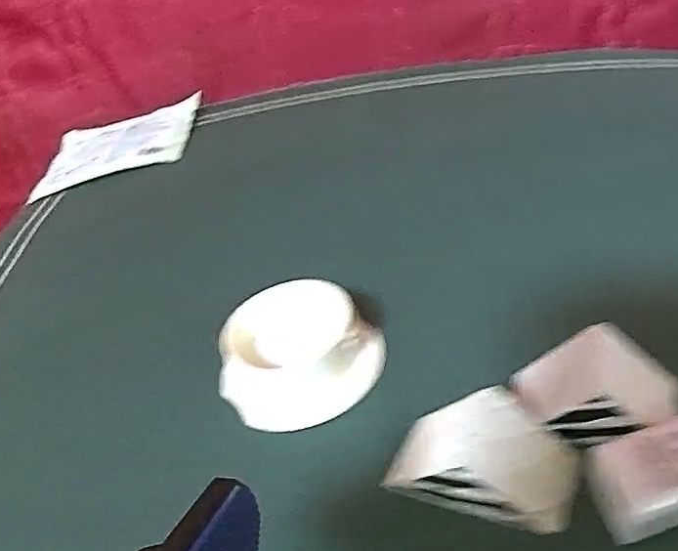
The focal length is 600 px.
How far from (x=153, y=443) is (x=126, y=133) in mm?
345

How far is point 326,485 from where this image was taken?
19.3cm

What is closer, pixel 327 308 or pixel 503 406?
pixel 503 406

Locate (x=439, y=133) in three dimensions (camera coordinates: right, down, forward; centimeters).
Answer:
(6.2, -9.2, 37.9)

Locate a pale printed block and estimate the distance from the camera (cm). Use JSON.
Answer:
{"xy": [674, 474], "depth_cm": 13.9}

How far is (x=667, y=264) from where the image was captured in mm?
236

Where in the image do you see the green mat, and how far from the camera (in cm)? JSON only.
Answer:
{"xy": [592, 171], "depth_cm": 31.0}

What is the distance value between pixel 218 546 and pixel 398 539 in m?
0.090

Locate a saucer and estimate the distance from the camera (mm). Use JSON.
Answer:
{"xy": [299, 352], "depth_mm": 213}

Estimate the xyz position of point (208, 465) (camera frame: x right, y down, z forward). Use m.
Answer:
(-0.050, 0.068, 0.211)

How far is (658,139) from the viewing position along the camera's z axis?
32.5 centimetres

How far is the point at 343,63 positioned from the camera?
1.634 feet

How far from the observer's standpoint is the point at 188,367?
0.255 meters

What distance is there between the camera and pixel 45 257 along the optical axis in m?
0.374

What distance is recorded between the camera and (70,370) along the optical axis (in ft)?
0.896

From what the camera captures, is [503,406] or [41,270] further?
[41,270]

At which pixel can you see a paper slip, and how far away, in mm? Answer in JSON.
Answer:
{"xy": [121, 142], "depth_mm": 480}

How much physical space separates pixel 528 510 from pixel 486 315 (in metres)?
0.097

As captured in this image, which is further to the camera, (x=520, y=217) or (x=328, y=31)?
(x=328, y=31)

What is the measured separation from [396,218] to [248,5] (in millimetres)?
286

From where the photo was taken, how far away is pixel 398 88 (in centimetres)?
46.0
